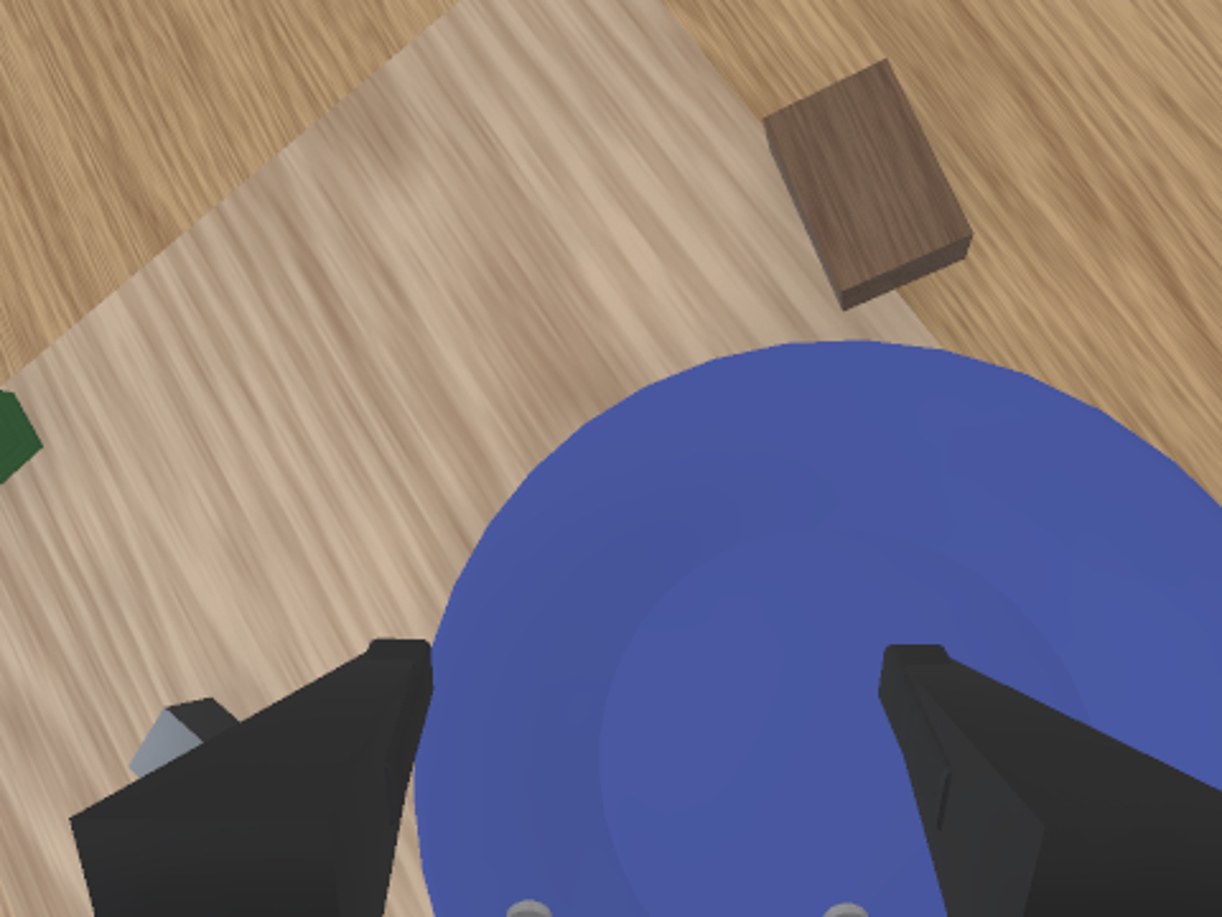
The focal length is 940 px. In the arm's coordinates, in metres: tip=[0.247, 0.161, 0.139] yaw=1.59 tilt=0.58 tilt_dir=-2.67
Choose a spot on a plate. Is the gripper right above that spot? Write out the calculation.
Plate: pixel (762, 617)
Going straight down, the gripper lands at: (744, 620)
Error right in the image: about 0.005 m
Error up in the image: about 0.001 m
Image right, in the arm's axes = (cos(yaw), sin(yaw)) = (cos(1.59), sin(1.59)) = (-0.019, 1.000)
Image up, in the arm's axes = (-sin(yaw), cos(yaw)) = (-1.000, -0.019)
Move = error right * image right + error up * image up = 0.005 * (-0.019, 1.000) + 0.001 * (-1.000, -0.019) = (-0.001, 0.005) m
Goal = tip + move = (0.247, 0.161) + (-0.001, 0.005) = (0.246, 0.166) m
Length of the move = sqrt((-0.001)^2 + 0.005^2) = 0.005 m
Lined up (within 0.02 m)? 0.005 < 0.02, so yes
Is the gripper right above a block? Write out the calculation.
Block: pixel (866, 184)
Going straight down, the gripper lands at: (744, 620)
Error right in the image: about 0.036 m
Error up in the image: about 0.120 m
Image right, in the arm's axes = (cos(yaw), sin(yaw)) = (cos(1.59), sin(1.59)) = (-0.019, 1.000)
Image up, in the arm's axes = (-sin(yaw), cos(yaw)) = (-1.000, -0.019)
Move = error right * image right + error up * image up = 0.036 * (-0.019, 1.000) + 0.120 * (-1.000, -0.019) = (-0.121, 0.034) m
Goal = tip + move = (0.247, 0.161) + (-0.121, 0.034) = (0.126, 0.195) m
Length of the move = sqrt((-0.121)^2 + 0.034^2) = 0.126 m
Lined up (within 0.02 m)? 0.126 >= 0.02, so no
